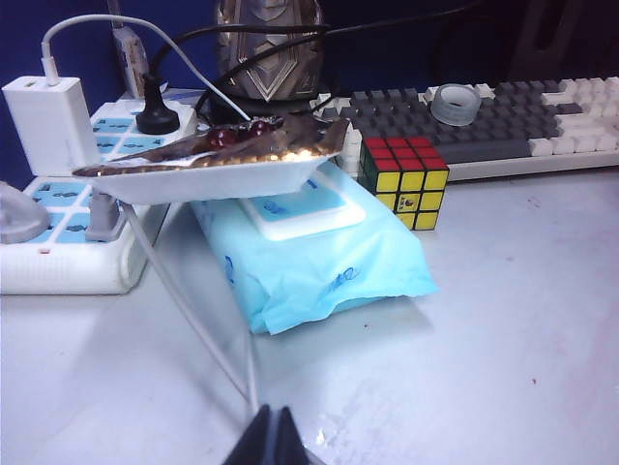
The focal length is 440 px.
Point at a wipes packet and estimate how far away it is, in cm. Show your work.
Location: (324, 256)
Edge pixels: (226, 273), (401, 221)
Size in the image = √((401 − 226)² + (273 − 221)²) = 183 px
Physical size ≈ 11.3 cm
Distance from the camera = focal length × physical size ÷ size in the image = 440 × 11.3 ÷ 183 = 27.2 cm
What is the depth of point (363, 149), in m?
0.370
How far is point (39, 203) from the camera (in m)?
0.315
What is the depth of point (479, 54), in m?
0.581
